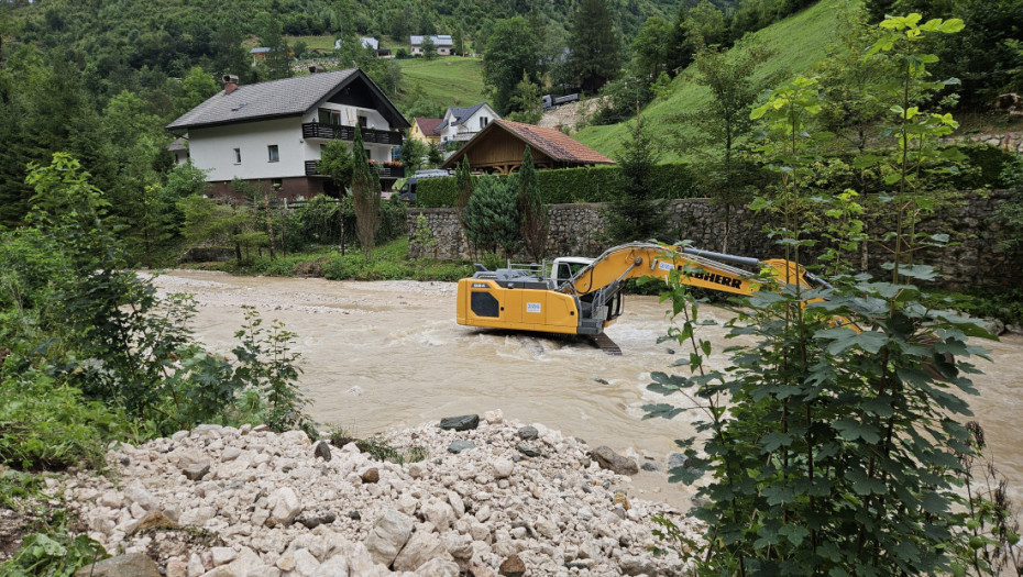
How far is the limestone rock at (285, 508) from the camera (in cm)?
348.6
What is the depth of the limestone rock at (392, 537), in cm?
328.1
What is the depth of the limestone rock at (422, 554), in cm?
324.0
